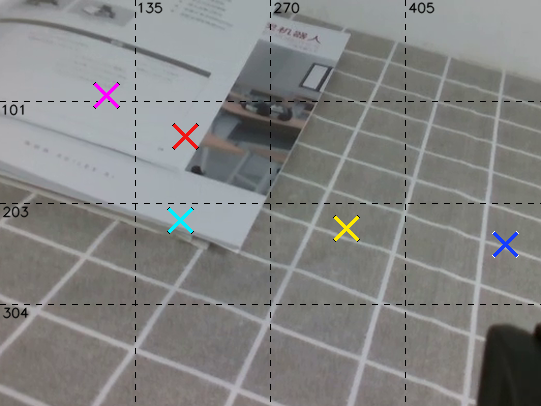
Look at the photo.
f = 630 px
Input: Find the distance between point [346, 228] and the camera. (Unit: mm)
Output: 363 mm.
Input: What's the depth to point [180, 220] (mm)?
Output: 331 mm.
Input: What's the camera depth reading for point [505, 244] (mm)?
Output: 376 mm.
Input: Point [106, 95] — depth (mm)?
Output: 393 mm.
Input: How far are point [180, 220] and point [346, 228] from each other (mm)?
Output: 97 mm.
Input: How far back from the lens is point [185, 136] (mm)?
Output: 383 mm.
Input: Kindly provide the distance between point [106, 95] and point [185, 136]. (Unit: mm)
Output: 57 mm.
